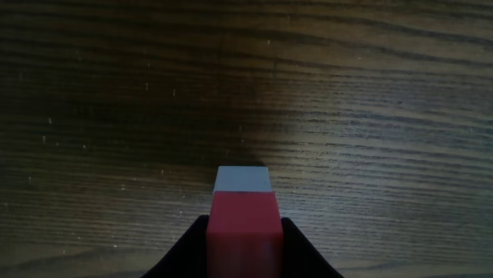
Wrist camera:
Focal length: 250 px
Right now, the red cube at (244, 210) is 1 cm from the gripper tips.
